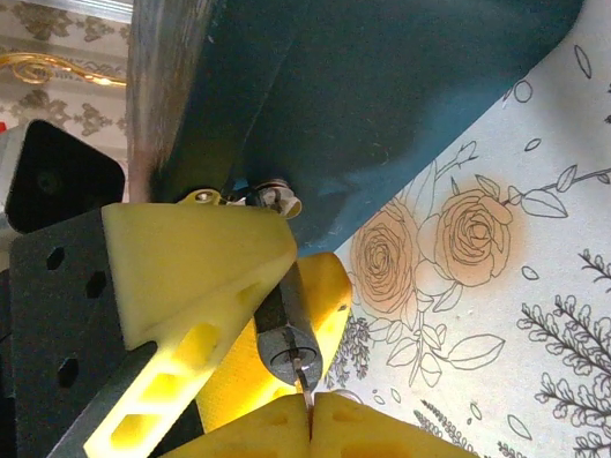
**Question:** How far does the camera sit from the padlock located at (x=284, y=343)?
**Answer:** 9.7 cm.

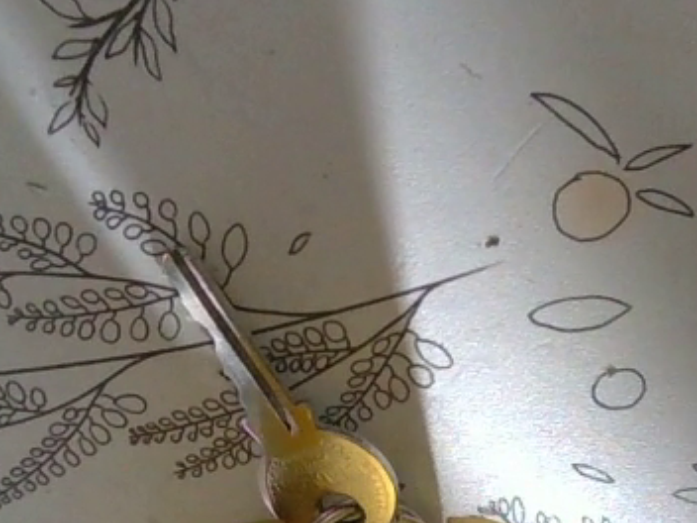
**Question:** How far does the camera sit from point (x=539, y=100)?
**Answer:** 7.9 cm.

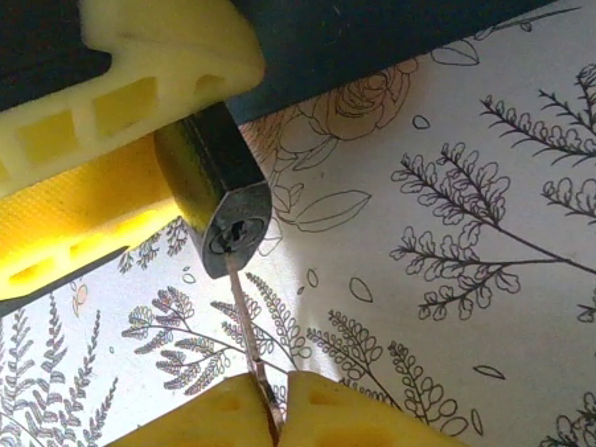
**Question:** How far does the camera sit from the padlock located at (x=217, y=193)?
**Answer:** 7.9 cm.

